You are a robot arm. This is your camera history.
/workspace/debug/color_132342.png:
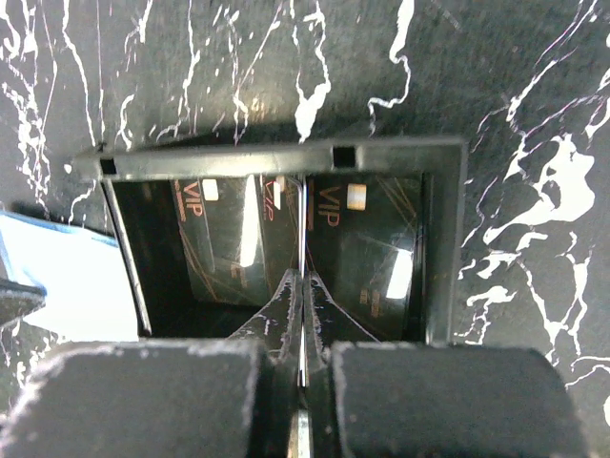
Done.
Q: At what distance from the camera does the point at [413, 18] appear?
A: 16.2 centimeters
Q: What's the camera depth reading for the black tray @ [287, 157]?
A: 12.7 centimeters
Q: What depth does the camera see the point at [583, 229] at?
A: 17.4 centimeters
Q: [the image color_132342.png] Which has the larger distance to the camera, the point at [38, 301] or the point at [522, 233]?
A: The point at [38, 301]
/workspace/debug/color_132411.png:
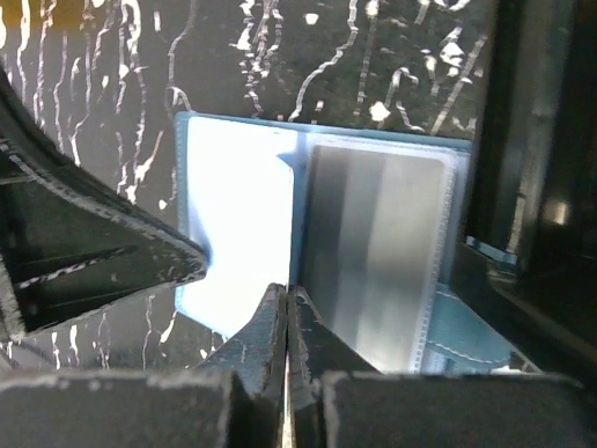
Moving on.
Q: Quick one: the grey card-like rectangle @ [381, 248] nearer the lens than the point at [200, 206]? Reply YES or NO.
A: YES
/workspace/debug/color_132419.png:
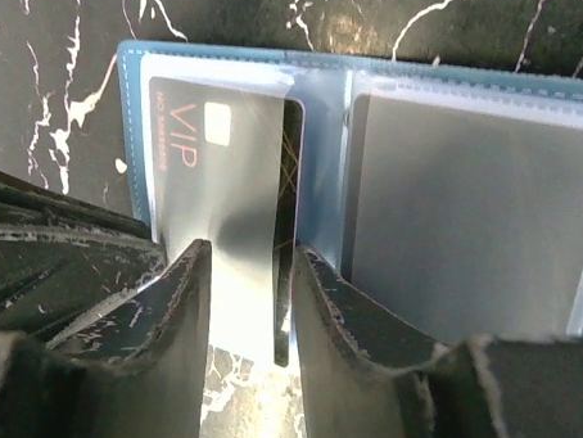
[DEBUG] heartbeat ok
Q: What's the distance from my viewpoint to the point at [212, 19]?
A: 14.4 centimeters
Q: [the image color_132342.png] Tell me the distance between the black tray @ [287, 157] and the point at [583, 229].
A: 14.7 centimeters
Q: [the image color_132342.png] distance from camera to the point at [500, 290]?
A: 19.6 centimeters
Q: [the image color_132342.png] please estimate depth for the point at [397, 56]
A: 16.9 centimeters
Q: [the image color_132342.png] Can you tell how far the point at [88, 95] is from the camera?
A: 22.0 centimeters
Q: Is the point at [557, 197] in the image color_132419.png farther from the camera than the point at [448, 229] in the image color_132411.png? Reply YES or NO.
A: NO
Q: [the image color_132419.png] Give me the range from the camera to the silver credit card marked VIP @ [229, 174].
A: 14.4 centimeters
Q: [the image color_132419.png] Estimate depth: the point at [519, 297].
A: 12.1 centimeters
